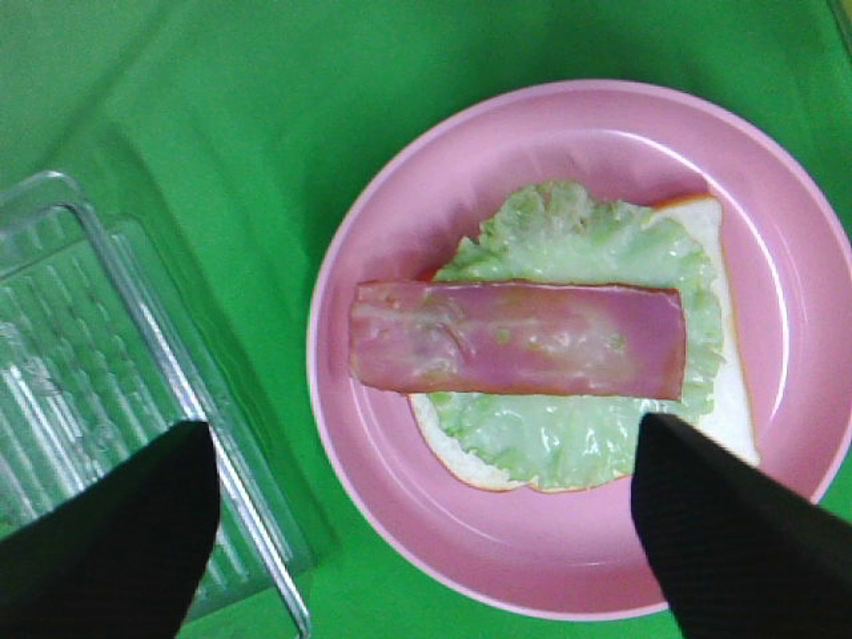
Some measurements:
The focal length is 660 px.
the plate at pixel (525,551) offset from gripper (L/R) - Right 4.5 cm.
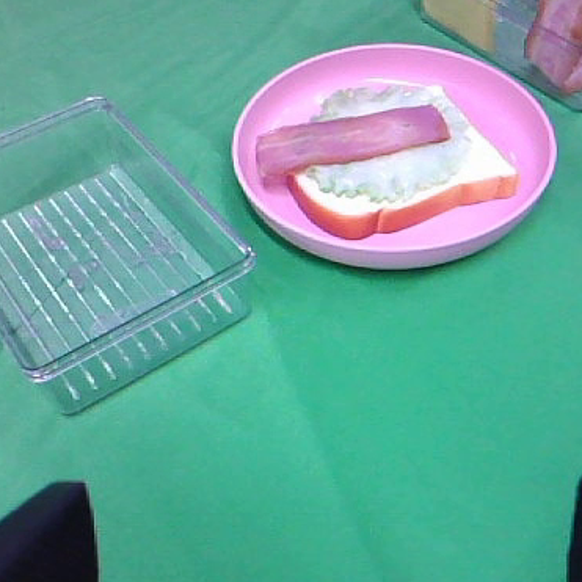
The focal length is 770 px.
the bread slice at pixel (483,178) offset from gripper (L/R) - Right 10.4 cm.
